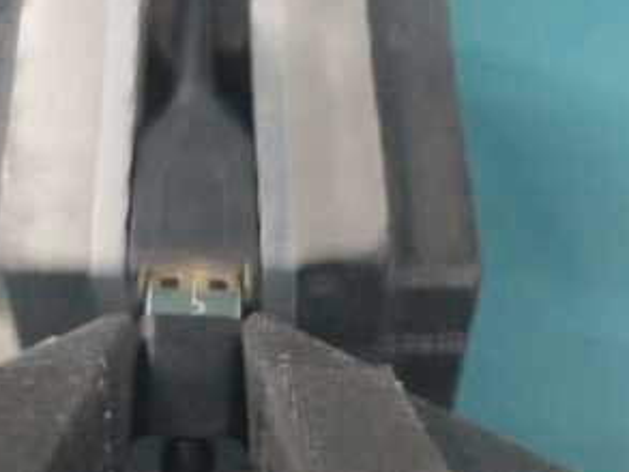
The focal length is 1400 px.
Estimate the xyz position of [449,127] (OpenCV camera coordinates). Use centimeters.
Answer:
(1.9, -1.5, 20.0)

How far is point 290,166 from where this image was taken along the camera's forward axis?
0.601 ft

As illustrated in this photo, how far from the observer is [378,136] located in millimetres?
188

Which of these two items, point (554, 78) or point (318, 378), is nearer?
point (318, 378)

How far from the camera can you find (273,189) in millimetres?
180

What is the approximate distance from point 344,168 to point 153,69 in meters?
0.035

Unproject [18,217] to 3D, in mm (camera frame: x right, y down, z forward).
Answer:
(-37, -2, 174)

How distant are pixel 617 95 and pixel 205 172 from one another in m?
0.117

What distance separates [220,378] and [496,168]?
0.108 meters

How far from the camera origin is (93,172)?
0.179m

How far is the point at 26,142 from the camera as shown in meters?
0.181

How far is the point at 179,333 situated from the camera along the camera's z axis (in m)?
0.165

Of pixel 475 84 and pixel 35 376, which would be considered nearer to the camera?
pixel 35 376

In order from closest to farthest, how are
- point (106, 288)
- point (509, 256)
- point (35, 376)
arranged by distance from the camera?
point (35, 376)
point (106, 288)
point (509, 256)

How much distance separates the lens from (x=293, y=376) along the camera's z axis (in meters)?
0.127

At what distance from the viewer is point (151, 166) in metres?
0.182

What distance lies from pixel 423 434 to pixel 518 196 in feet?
0.491
